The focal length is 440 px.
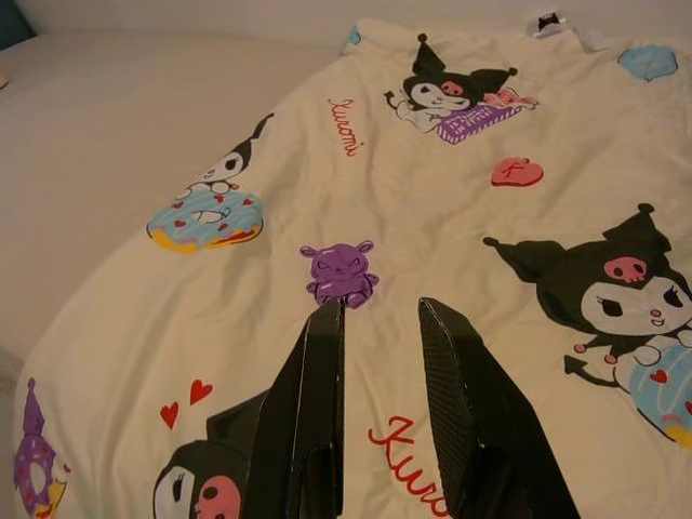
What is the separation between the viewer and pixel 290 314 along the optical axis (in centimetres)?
49.5

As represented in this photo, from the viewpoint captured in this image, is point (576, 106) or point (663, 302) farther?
point (576, 106)

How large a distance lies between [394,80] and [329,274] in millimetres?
469

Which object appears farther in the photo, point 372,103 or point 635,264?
point 372,103

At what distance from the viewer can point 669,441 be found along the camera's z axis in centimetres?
35.1

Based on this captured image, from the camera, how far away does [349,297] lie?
51.1cm

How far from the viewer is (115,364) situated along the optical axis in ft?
1.480

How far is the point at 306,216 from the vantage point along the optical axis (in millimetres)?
596

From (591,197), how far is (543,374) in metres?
0.277

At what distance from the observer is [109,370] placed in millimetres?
448

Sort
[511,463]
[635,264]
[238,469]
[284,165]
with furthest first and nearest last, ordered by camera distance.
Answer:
[284,165] > [635,264] > [238,469] > [511,463]

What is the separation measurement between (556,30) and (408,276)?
0.610 meters

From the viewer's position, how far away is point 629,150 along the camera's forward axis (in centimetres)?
61.2

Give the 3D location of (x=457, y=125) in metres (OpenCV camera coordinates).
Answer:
(0.183, -0.213, 0.731)

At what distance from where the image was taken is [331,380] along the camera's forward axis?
77mm

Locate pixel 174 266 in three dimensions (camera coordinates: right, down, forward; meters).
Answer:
(-0.204, 0.014, 0.521)

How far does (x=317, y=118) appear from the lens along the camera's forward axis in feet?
2.455

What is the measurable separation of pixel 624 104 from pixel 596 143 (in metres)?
0.105

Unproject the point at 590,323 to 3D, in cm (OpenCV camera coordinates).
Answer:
(24.3, 6.9, 43.9)

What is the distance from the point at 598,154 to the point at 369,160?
1.079 feet

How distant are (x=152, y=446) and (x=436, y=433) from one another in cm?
39.7

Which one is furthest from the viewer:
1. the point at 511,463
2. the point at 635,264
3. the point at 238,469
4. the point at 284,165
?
the point at 284,165

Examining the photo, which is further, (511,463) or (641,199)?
(641,199)
